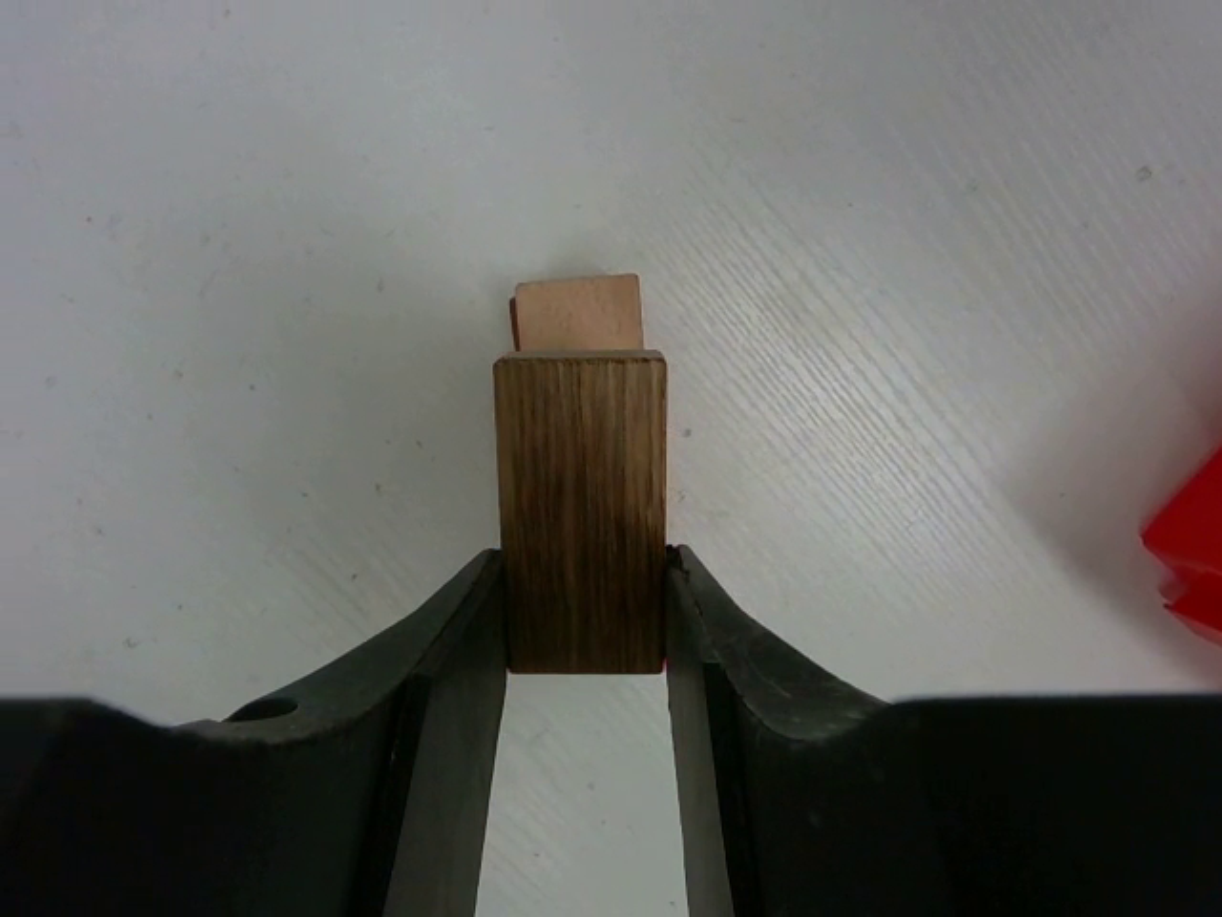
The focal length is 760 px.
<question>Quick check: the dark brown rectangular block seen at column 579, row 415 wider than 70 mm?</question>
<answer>no</answer>
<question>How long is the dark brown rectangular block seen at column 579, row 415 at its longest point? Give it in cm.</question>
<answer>5.9 cm</answer>
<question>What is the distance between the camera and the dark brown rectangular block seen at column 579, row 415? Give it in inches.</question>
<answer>5.1 in</answer>
